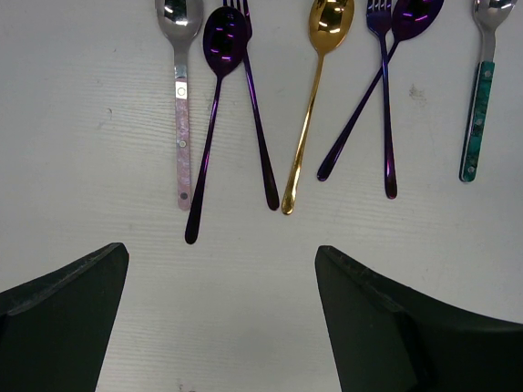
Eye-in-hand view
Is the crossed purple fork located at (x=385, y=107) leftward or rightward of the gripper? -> Right
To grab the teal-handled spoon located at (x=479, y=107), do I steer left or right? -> Right
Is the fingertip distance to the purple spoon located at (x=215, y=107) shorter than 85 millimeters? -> No
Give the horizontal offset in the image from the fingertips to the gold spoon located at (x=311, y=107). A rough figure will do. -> Right 8 centimeters
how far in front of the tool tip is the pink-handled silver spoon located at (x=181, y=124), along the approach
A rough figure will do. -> 18 centimeters
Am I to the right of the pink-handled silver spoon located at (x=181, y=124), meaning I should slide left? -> Yes
